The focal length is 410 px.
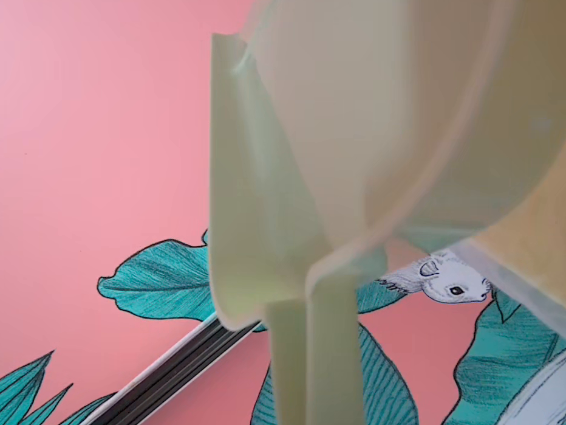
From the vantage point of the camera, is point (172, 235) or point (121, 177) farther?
point (172, 235)

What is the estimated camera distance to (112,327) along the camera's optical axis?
516mm

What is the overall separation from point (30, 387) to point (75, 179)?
0.274 metres

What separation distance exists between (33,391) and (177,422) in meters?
0.169

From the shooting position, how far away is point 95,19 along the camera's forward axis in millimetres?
342

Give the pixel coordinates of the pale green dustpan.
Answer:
(257, 190)

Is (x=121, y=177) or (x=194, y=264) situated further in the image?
(x=194, y=264)

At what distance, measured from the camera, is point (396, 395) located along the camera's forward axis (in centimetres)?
41.5

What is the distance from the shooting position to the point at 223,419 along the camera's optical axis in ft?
1.665

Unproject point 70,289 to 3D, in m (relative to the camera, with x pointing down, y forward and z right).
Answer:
(0.079, 0.467, -0.221)

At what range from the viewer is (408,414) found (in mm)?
398

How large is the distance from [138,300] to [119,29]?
279 millimetres

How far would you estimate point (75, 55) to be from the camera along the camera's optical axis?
0.351 m

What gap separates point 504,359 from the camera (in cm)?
37.9

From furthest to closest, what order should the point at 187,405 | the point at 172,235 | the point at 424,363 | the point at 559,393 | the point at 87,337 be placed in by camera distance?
the point at 187,405, the point at 87,337, the point at 172,235, the point at 424,363, the point at 559,393

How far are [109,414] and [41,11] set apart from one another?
46.0 centimetres

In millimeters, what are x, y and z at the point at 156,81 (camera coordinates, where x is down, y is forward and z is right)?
(-102, 382, -103)

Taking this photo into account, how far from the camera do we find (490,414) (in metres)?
0.361
